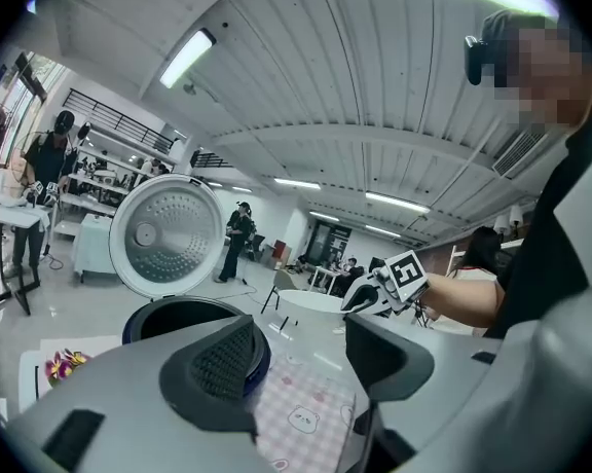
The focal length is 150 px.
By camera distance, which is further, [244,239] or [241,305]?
[244,239]

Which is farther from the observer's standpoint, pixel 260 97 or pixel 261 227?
pixel 261 227

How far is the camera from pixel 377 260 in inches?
190.44

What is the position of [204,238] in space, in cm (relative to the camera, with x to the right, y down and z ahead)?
(-23.5, 0.3, 36.5)

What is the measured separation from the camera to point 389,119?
1.439 m

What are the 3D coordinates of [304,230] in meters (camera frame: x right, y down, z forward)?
(0.289, -0.188, 5.140)

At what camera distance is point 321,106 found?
164.9cm

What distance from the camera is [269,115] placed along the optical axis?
2.096 m

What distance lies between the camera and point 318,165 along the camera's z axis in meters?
3.183

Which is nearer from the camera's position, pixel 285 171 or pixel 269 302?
pixel 269 302

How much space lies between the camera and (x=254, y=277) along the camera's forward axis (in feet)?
12.093

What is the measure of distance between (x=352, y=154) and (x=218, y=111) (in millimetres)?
2488

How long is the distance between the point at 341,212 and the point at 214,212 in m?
5.058

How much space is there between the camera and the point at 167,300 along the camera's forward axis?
26.4 centimetres

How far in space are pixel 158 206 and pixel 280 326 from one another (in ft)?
7.508

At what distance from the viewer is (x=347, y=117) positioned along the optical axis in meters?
1.684

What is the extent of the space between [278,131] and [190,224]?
2.642 m

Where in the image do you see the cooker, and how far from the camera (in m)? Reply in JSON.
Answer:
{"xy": [188, 319], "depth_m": 0.294}
